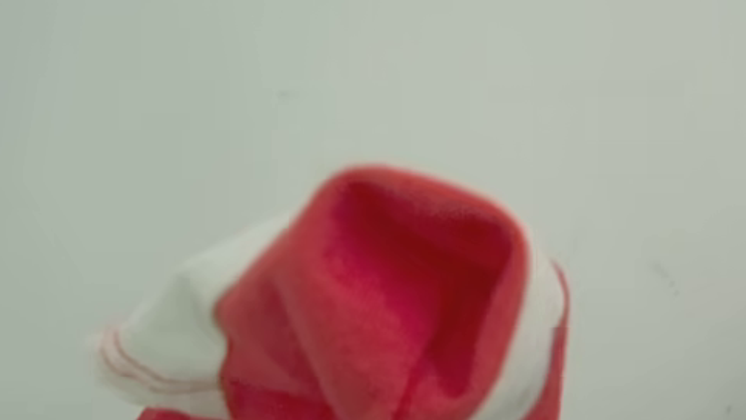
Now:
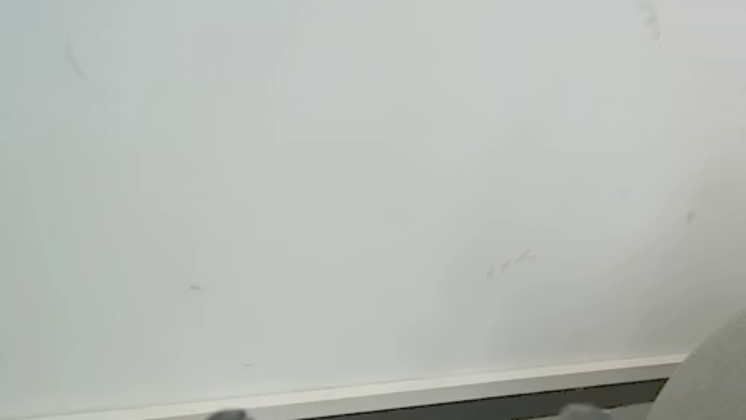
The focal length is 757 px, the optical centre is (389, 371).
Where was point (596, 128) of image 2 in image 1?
[631, 357]
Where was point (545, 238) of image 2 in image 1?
out of view
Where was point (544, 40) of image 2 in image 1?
[577, 304]
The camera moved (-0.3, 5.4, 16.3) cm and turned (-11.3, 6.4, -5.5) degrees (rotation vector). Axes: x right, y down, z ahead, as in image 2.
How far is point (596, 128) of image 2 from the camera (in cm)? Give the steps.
Same point in image 1: (631, 357)
Lens distortion: small
Corrected for the turn = (631, 357) rotated by (11.3, -6.4, 5.5) degrees = (552, 227)
Shift in y = 227 − 128 = 99 px
Pixels from centre = 227 − 371 = -144 px
Depth = (focal length × move down − pixels from centre × move ahead) / shift = (757 × 5.4 − (-144) × 16.3) / 99 = (4087.8 − (-2347.2)) / 99 = 6435 / 99 = 65.0 cm
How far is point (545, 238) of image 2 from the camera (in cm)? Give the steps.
Same point in image 1: out of view, so can't triangulate
Depth by eye ≈ 70.0 cm
